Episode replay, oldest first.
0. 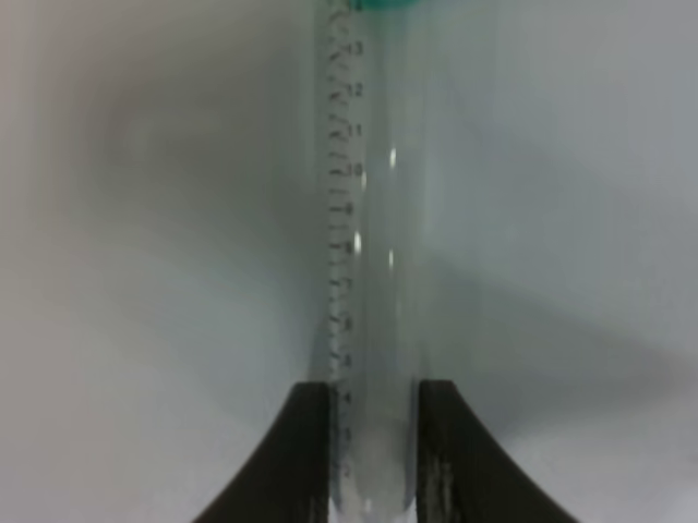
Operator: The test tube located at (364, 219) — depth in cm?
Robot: 12.8
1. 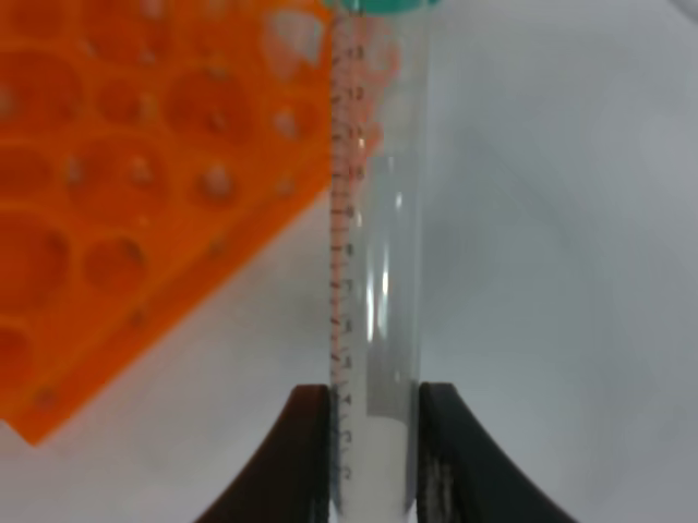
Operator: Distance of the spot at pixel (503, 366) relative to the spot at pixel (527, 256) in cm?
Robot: 5.0
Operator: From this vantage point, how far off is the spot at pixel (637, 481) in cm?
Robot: 9.2
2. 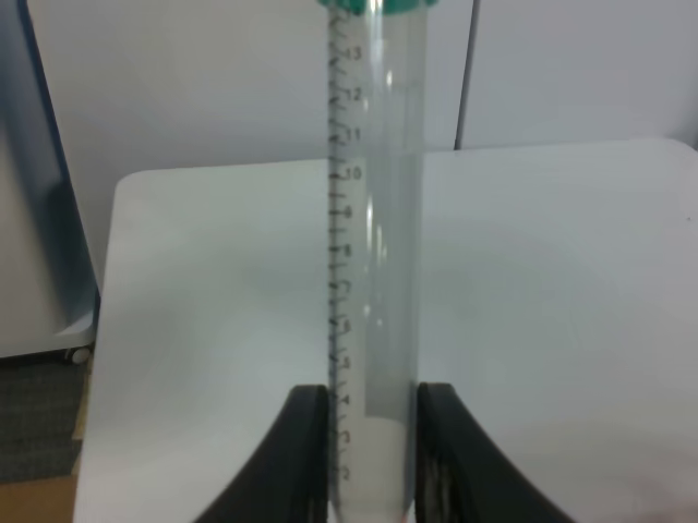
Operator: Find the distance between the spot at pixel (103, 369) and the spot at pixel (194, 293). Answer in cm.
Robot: 8.6
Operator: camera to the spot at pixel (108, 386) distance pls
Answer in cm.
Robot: 40.0
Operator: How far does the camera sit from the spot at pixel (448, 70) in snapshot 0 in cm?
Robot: 12.4
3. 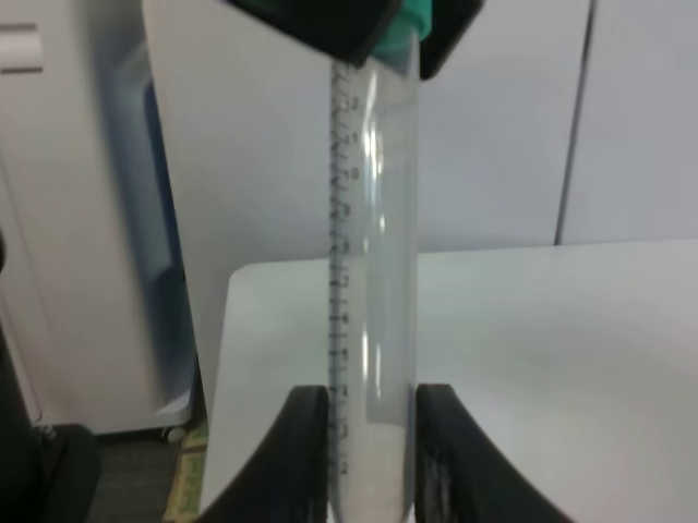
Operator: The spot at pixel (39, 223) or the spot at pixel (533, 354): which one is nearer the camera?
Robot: spot at pixel (533, 354)
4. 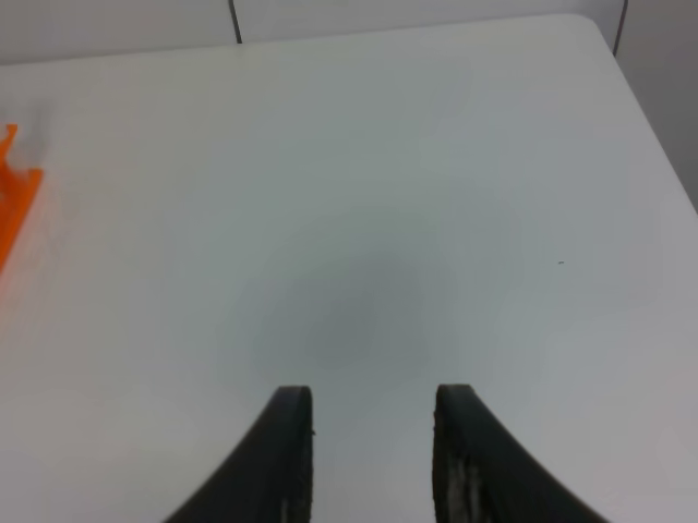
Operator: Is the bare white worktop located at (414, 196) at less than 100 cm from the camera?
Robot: yes
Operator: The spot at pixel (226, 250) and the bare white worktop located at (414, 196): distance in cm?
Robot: 15.6
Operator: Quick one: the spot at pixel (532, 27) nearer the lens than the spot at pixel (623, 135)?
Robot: no
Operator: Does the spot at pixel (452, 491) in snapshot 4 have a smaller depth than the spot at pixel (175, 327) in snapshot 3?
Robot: yes
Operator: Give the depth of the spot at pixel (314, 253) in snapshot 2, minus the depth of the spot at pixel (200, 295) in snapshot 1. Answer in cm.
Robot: 28.1
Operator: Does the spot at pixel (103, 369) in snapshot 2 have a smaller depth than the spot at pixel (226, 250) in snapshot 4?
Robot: yes
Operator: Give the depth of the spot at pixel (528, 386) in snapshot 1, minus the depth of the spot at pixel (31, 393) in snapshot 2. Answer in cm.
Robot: -102.7
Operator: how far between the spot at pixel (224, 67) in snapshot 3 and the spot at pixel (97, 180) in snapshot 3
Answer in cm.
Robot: 38.8
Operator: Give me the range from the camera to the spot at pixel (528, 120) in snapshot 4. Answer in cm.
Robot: 59.3
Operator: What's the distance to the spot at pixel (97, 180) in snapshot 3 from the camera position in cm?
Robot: 89.6
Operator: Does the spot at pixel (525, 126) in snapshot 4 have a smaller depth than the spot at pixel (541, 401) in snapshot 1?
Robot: no
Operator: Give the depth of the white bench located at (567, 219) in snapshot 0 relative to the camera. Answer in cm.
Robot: 12.3
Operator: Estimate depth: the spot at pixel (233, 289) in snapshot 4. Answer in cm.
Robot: 48.1
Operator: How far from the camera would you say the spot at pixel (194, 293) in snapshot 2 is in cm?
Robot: 47.2
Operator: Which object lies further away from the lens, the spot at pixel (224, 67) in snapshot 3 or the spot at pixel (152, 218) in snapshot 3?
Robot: spot at pixel (152, 218) in snapshot 3
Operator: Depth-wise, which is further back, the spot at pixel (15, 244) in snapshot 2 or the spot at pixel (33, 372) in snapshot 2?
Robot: spot at pixel (33, 372) in snapshot 2
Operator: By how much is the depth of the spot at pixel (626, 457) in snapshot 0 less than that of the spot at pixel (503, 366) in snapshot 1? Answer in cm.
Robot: 16.3
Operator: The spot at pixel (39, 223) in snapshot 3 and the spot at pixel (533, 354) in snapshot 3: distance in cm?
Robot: 71.5
